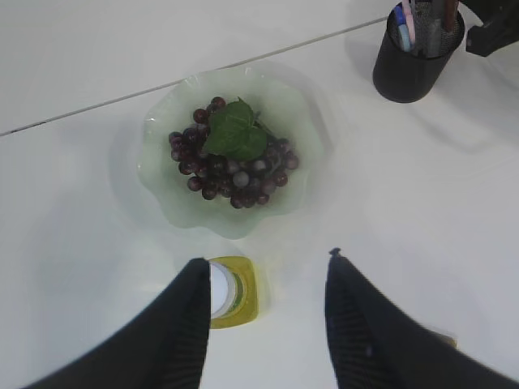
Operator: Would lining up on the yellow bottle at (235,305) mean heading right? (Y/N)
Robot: N
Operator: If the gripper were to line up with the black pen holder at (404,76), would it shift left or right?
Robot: Right
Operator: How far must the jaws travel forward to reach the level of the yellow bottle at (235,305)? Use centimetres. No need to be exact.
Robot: 16 centimetres
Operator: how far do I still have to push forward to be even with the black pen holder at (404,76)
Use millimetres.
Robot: 391 millimetres
